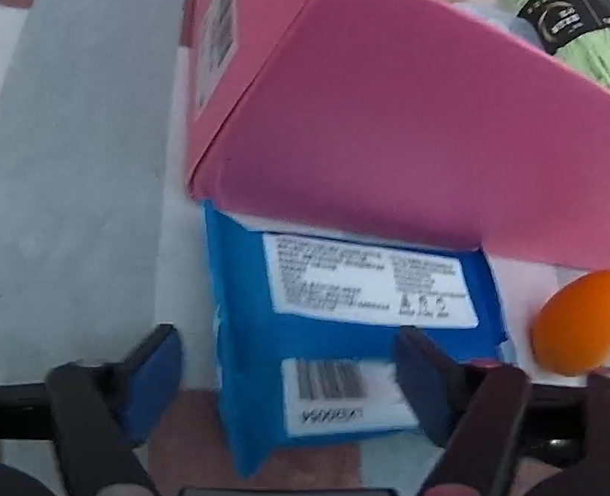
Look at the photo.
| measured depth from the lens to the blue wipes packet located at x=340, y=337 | 17 cm. |
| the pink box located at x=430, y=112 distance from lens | 15 cm. |
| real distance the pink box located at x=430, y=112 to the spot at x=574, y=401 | 9 cm. |
